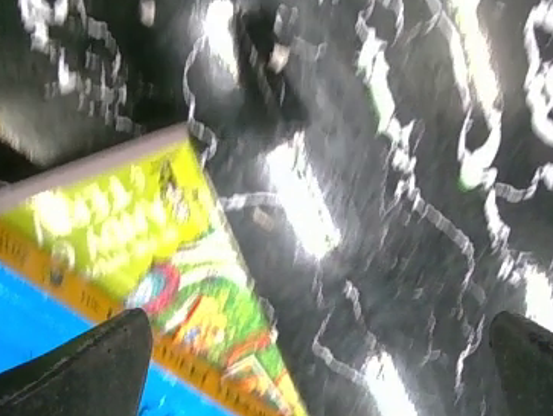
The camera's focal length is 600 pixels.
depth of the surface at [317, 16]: 22.5 cm
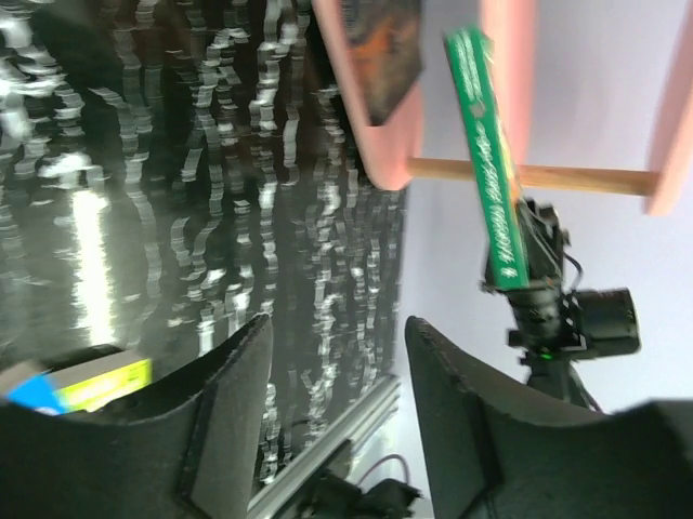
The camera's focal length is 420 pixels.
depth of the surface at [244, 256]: 41.7 cm
